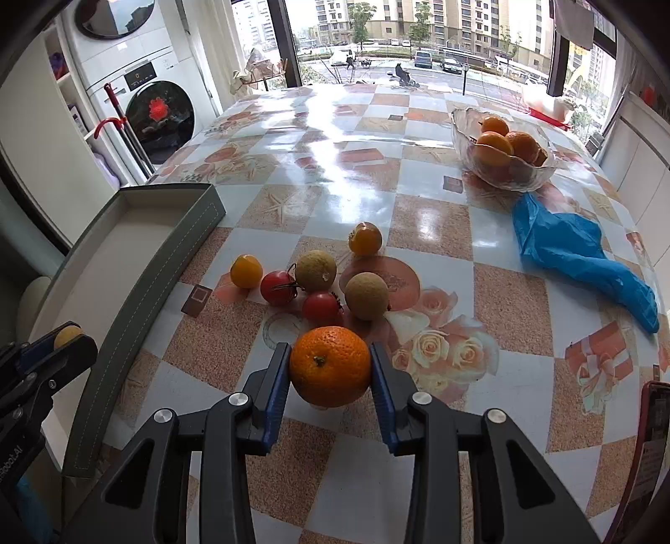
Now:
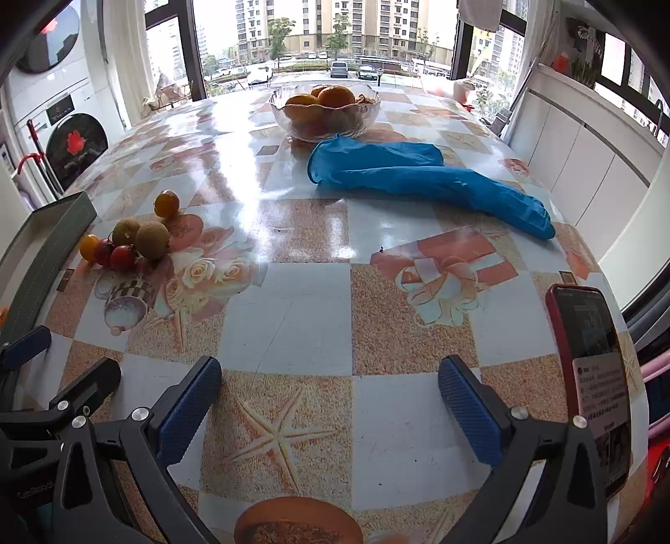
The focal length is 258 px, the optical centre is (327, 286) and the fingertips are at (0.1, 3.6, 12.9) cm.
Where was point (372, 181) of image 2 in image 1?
[566, 267]
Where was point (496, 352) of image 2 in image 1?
[611, 434]
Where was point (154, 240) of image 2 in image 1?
[378, 300]
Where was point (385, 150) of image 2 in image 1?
[571, 229]
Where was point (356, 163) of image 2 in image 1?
[551, 240]
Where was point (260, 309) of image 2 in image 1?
[495, 399]
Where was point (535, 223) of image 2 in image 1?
[650, 320]
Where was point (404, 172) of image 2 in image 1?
[590, 266]
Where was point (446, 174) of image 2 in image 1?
[613, 272]
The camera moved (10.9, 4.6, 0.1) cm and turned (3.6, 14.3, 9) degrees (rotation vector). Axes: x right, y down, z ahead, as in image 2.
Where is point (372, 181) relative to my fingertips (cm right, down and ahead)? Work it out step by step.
In image 1: (566, 267)
Lens distortion: too large to triangulate
Estimated depth ~ 17.6 cm
Right of the camera ~ 3.3 cm
Down from the camera ~ -7.7 cm
Offset = (right, down, depth) - fingertips = (3.3, -7.7, 17.6) - (0.1, 3.6, 12.9) = (3.2, -11.3, 4.7) cm
Between the fingers? no
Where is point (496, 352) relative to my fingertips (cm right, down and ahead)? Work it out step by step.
In image 1: (611, 434)
Lens distortion: too large to triangulate
Estimated depth ~ 11.3 cm
Right of the camera ~ 9.0 cm
Down from the camera ~ 3.5 cm
Offset = (right, down, depth) - fingertips = (9.0, 3.5, 11.3) - (0.1, 3.6, 12.9) = (8.9, -0.1, -1.6) cm
Between the fingers? no
